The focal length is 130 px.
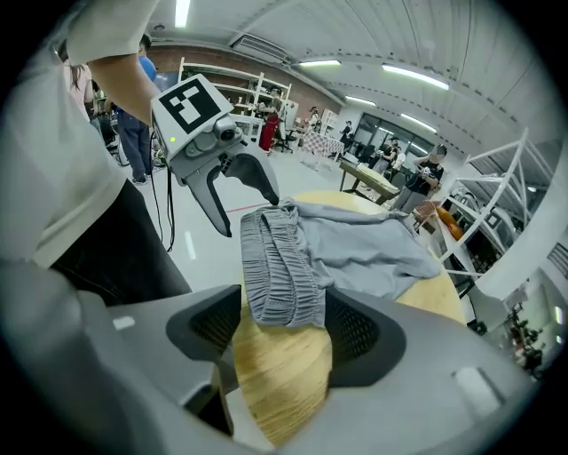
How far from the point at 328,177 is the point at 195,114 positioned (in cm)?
319.2

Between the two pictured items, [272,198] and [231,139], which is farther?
[272,198]

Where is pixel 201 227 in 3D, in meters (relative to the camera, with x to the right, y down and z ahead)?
(-0.711, 0.043, 1.025)

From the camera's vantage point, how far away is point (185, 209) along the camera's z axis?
1096 mm

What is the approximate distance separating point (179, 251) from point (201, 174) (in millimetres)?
983

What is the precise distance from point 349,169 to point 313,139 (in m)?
2.007

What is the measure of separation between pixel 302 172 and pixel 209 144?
271.1 centimetres

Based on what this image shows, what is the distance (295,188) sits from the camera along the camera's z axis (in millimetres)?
2000

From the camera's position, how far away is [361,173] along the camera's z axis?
3.862 ft

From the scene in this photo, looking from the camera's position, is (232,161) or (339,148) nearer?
(232,161)

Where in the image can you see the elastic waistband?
(280, 267)

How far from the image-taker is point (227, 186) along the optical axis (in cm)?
155.2

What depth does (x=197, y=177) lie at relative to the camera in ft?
0.463

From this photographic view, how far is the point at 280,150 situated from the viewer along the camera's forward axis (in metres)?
3.661

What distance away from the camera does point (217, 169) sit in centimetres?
15.6

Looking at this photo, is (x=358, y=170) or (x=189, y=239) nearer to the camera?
(x=189, y=239)

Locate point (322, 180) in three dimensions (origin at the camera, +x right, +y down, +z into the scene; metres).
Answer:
(0.762, -0.846, 2.625)

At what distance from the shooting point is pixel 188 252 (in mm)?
831
